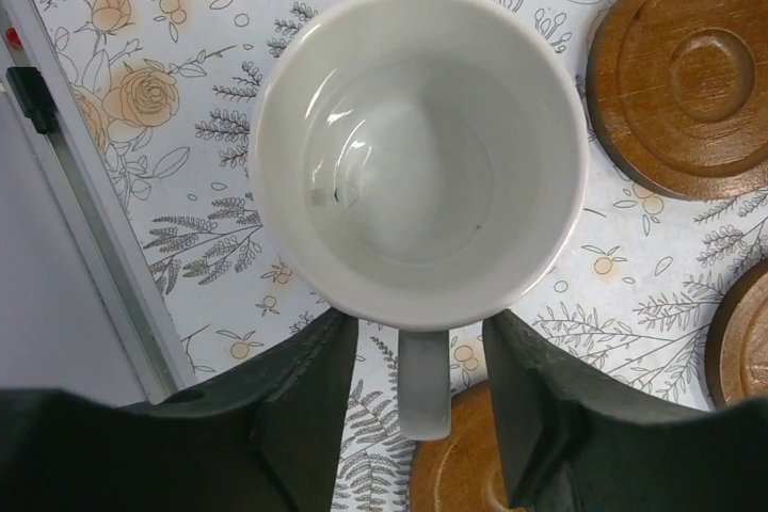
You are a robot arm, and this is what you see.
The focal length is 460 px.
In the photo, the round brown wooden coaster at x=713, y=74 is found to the right of the gripper.
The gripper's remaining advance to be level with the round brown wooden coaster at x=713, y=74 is 116 mm.
